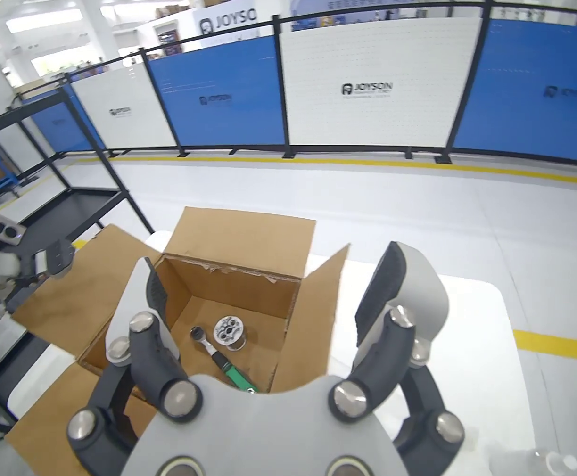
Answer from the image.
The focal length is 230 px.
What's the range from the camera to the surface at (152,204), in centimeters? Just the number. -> 201
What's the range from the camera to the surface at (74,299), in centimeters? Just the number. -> 34
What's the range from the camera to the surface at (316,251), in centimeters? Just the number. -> 141
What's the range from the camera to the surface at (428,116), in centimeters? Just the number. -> 192
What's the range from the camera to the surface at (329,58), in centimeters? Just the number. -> 181
